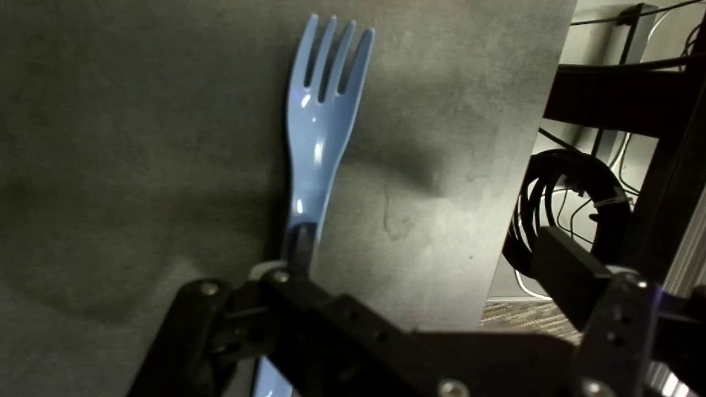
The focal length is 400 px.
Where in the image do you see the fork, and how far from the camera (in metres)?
(317, 137), 0.156 metres

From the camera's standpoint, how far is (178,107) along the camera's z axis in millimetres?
142

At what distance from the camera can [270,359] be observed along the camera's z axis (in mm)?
116

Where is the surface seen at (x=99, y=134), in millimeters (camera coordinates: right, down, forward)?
(-87, -22, 138)

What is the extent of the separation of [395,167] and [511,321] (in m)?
1.558

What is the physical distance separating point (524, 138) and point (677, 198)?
0.147 metres

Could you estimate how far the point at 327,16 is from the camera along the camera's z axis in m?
0.148

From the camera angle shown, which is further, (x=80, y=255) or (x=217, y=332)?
(x=80, y=255)

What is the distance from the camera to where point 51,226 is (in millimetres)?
142

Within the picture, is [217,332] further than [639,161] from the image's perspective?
No

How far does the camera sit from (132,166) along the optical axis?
144mm

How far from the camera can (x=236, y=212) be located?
0.523ft

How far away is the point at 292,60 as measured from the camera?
0.149 meters

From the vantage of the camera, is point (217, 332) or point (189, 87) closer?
point (217, 332)

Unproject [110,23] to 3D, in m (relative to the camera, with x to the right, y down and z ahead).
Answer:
(-0.078, -0.056, 0.129)

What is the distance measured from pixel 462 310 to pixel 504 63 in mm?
122

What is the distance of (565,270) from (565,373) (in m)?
0.066

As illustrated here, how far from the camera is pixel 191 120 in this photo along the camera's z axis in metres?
0.145
